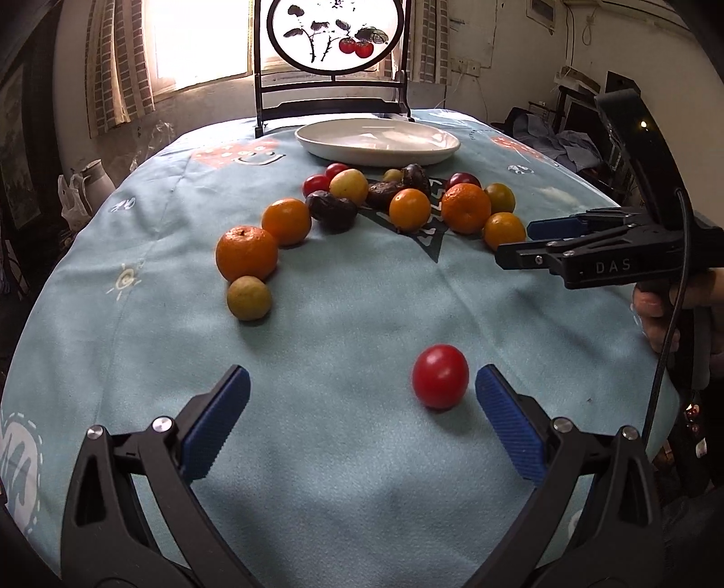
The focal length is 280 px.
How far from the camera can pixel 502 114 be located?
1215 millimetres

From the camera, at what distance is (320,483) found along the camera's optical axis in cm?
9.3

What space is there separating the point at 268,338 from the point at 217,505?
9.6cm

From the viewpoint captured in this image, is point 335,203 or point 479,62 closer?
point 335,203

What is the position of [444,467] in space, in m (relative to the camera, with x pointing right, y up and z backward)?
(0.036, -0.078, -0.098)

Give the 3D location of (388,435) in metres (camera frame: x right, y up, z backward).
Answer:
(0.012, -0.067, -0.111)

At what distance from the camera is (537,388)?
125mm

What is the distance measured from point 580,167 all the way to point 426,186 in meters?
1.068

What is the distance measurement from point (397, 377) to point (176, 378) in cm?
12.2

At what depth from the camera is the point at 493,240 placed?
0.679ft

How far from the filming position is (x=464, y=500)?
8.5cm

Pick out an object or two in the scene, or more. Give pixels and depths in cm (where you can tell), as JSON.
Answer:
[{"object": "small green fruit", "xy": [249, 298], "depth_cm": 14.8}, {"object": "white plate", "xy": [378, 143]}, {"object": "lone red tomato", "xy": [440, 376], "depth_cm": 11.1}, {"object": "round painted panel", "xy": [332, 59], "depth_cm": 46.8}]

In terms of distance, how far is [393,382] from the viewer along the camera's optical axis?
0.133 metres

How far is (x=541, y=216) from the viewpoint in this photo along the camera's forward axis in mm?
273

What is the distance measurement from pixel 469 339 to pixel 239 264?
0.488ft

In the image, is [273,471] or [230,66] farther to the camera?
[230,66]

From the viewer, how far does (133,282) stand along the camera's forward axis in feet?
0.578

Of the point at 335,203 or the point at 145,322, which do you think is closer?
the point at 145,322
